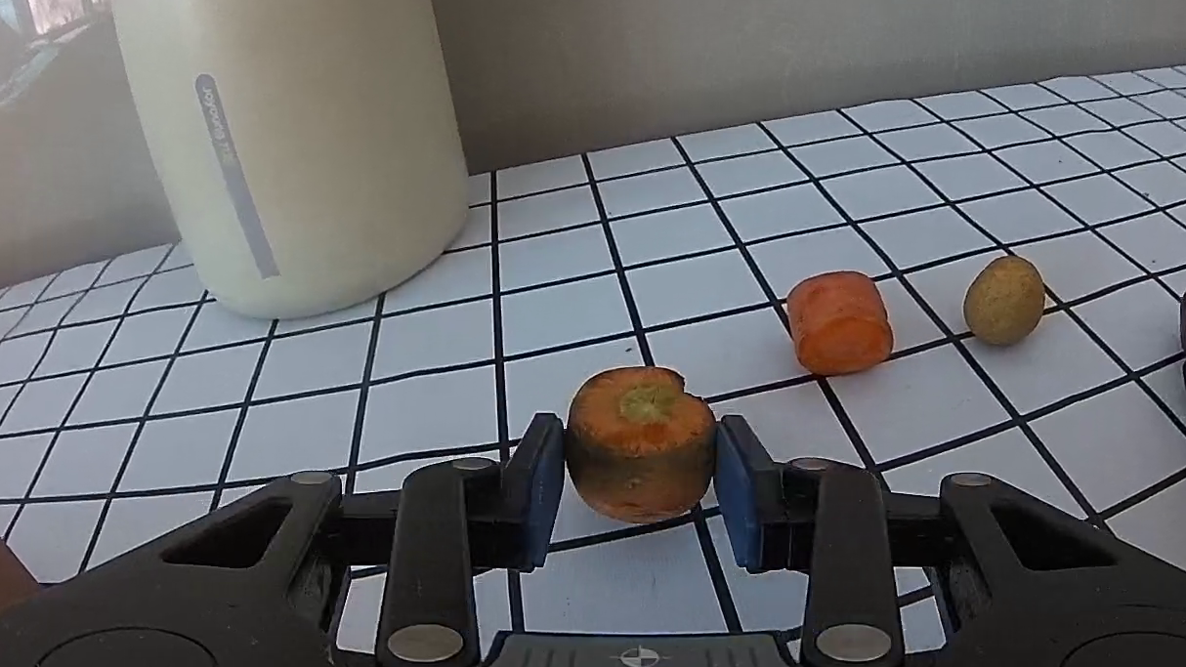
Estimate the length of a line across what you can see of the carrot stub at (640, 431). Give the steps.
Physical size ≈ 3.4 cm
Edges: (640, 366), (640, 523)
Size in the image = 523 − 366 = 157 px
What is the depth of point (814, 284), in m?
0.21
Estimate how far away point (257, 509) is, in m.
0.08
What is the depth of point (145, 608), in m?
0.06
